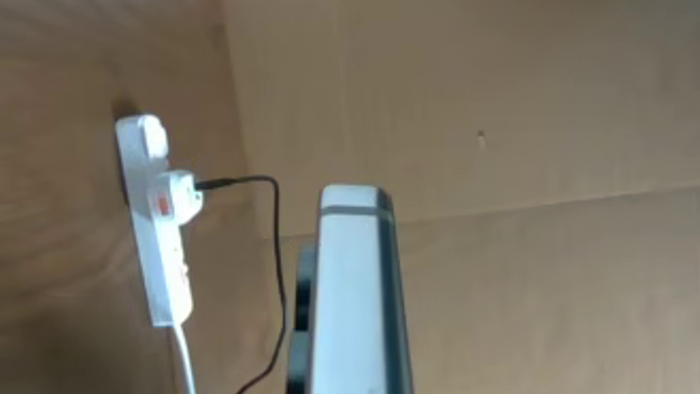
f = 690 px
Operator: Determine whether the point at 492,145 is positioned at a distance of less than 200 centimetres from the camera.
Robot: Yes
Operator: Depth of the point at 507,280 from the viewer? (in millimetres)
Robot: 1038 millimetres
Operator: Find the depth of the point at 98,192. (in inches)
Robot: 23.9 inches
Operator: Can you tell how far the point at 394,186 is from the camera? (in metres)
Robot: 1.048 metres
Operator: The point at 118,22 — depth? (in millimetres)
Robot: 688 millimetres
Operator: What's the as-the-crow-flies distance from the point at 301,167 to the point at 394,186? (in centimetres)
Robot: 14.7 centimetres
